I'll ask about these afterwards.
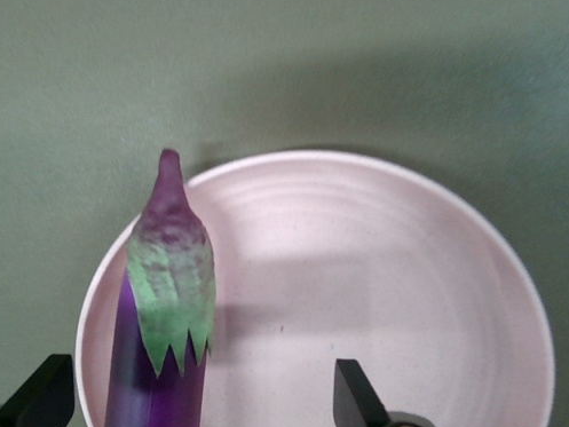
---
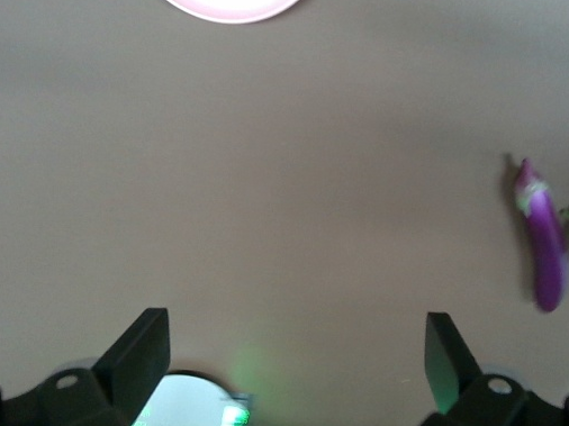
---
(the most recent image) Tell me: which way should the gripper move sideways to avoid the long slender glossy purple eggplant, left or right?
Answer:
left
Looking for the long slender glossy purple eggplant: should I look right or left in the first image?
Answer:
left
